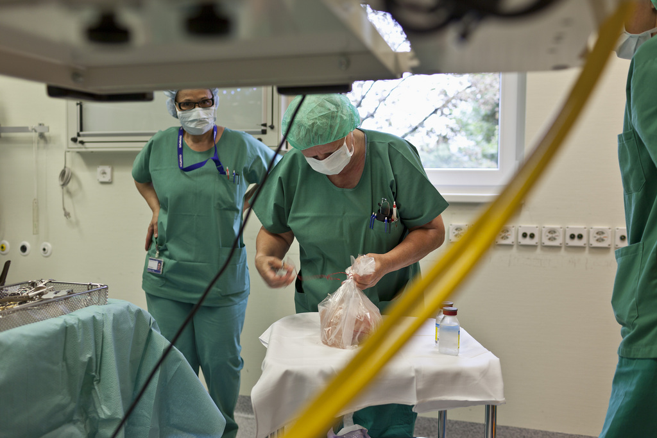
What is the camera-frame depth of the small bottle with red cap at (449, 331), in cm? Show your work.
Opposite edges: (450, 306), (448, 354)
Real size parallel to the image plane ≈ 13.8 cm
Size in the image = √((450 - 448)² + (354 - 306)²) = 48 px
Focal length ≈ 480 px
Depth = focal length · real size / size in the image = 480 · 13.8 / 48 = 138.0 cm
